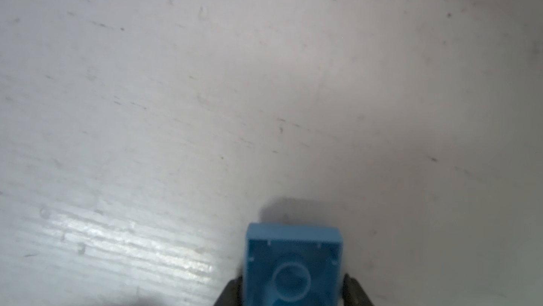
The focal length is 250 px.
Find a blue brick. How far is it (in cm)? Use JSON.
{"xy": [291, 275], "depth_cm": 8.5}
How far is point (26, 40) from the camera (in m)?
0.080
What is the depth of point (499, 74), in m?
0.091
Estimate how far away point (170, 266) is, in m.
0.094
